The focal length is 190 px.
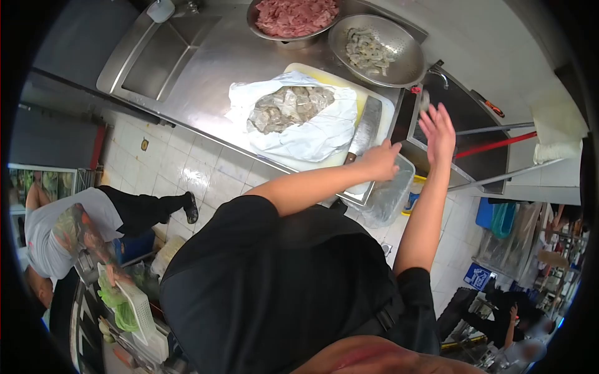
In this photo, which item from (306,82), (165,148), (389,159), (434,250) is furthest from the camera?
(165,148)

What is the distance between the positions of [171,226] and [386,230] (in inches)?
74.15

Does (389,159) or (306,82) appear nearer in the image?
(389,159)

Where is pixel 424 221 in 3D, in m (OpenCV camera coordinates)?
(0.259, 0.089, 0.343)

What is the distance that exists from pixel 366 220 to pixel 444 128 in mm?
690

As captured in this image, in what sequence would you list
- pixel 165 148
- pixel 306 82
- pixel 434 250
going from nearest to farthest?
pixel 434 250 < pixel 306 82 < pixel 165 148

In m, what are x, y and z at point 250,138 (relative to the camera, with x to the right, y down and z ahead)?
(-0.155, -0.125, 0.543)

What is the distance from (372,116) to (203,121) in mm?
584

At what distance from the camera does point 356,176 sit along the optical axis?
40.8cm

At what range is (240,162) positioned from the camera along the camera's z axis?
4.753 feet

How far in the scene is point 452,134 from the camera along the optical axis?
0.323m

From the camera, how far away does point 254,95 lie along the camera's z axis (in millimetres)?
526

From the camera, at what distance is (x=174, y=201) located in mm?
1199

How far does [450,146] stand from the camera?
322 mm

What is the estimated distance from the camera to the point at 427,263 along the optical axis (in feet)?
1.054

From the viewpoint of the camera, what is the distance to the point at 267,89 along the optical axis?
0.522 meters

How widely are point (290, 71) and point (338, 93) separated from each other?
0.170 meters

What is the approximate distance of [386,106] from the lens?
22.13 inches

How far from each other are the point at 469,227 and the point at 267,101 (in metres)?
2.131

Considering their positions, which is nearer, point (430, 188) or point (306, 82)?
point (430, 188)

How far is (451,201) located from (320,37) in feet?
5.765

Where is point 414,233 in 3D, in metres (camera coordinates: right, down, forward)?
(0.239, 0.113, 0.350)
